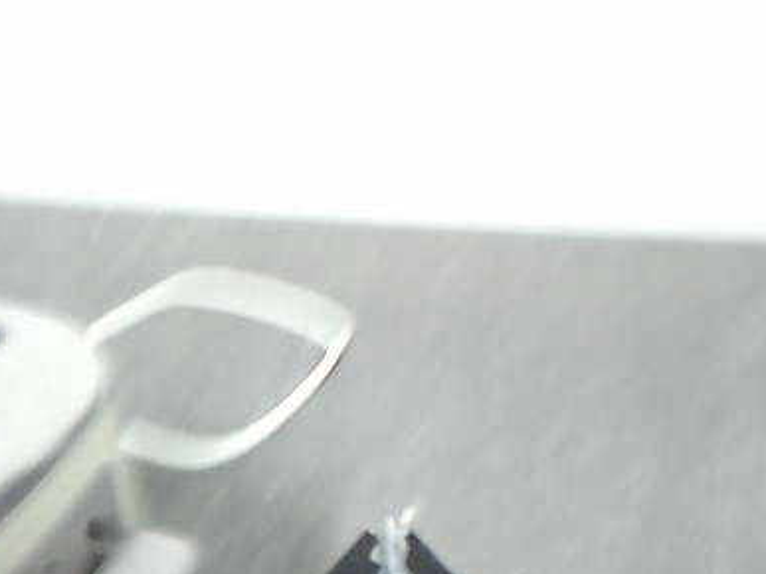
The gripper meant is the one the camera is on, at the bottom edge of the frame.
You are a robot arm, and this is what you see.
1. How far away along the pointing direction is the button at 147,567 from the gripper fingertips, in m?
0.139 m
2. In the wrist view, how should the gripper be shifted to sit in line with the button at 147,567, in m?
Left 0.085 m and down 0.095 m
